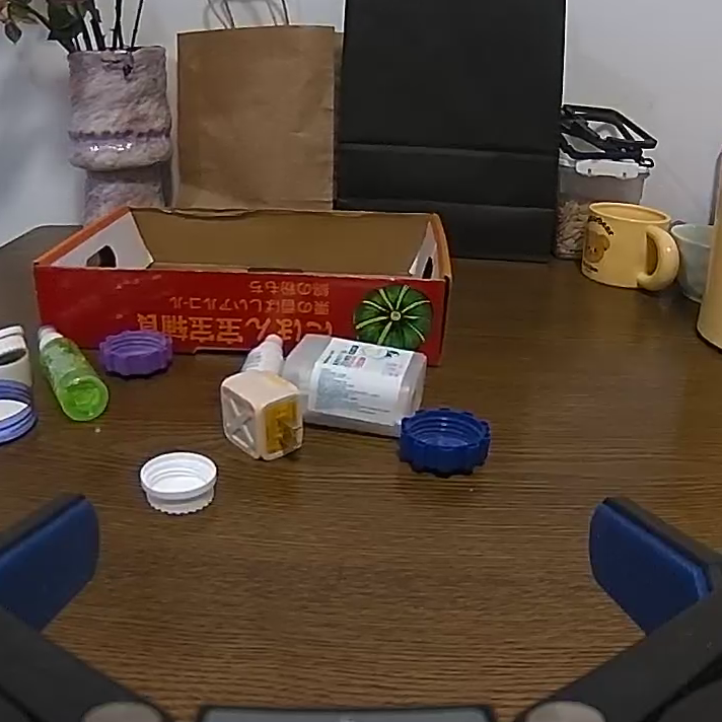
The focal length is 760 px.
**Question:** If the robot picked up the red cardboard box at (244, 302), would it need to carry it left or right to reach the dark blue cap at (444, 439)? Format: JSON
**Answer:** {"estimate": "right"}

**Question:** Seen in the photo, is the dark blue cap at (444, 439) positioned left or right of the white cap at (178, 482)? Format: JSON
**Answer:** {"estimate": "right"}

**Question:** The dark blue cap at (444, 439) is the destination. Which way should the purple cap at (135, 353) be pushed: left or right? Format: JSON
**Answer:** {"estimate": "right"}

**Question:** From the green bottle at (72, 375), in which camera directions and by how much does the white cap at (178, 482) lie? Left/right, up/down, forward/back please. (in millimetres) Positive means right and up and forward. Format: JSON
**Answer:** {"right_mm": 91, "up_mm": -50, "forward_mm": -84}

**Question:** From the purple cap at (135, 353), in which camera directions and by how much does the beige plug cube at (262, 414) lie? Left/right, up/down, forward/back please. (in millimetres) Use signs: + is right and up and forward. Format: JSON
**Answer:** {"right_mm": 105, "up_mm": -30, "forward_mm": -105}

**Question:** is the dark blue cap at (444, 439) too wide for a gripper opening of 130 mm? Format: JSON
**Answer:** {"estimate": false}

